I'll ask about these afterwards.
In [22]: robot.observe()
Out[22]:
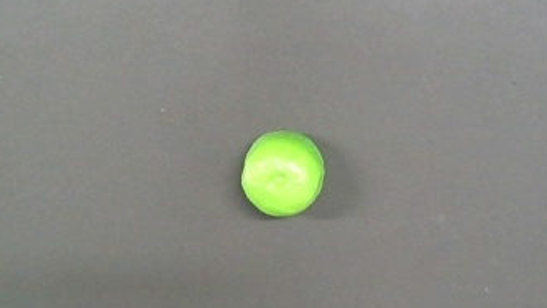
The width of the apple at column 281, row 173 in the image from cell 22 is seven centimetres.
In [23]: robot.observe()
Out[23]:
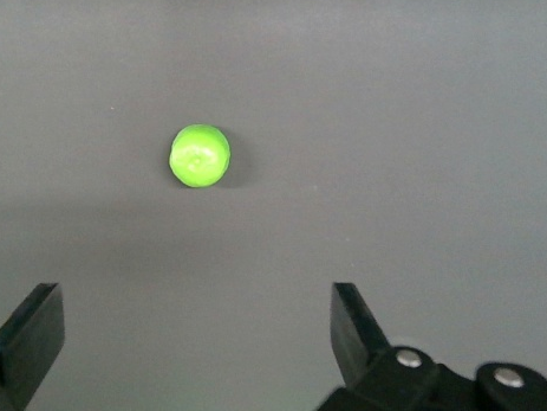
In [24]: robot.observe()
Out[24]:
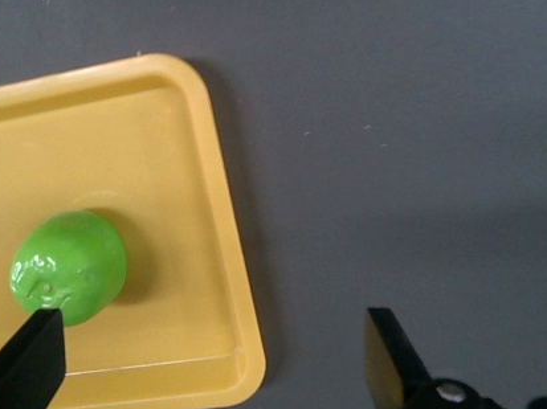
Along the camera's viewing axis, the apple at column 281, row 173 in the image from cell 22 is fifty-six centimetres out.
